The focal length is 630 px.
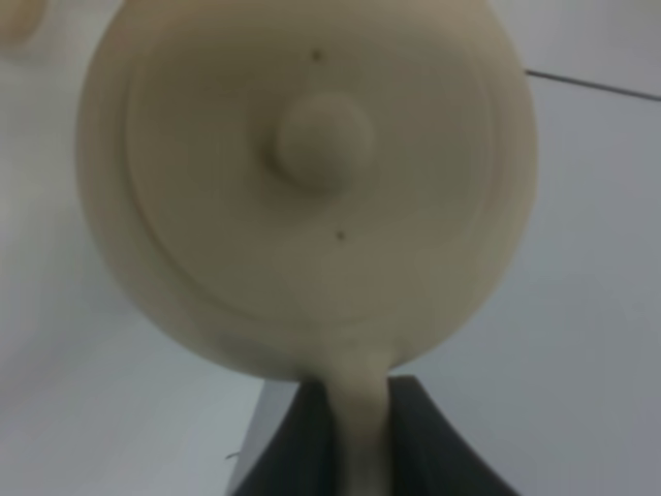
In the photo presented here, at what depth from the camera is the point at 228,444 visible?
34.0 cm

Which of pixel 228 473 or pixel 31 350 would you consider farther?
pixel 228 473

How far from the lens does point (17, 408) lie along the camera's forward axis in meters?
0.214

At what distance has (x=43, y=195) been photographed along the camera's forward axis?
197 mm

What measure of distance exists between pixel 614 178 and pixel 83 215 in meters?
0.224

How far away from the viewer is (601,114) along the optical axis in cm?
28.3

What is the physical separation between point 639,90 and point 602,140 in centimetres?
2.6

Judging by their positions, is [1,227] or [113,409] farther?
[113,409]

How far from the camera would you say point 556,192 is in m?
0.289

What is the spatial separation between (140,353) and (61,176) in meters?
0.090

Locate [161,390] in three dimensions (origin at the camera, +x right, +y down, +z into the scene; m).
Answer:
(-0.076, 0.063, 0.281)

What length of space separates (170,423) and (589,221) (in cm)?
21.4

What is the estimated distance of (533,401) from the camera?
0.326 meters

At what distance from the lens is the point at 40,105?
186mm

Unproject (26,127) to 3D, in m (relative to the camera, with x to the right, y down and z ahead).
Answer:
(-0.089, -0.035, 0.184)

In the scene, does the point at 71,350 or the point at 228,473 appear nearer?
the point at 71,350

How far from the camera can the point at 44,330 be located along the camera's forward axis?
0.704 ft
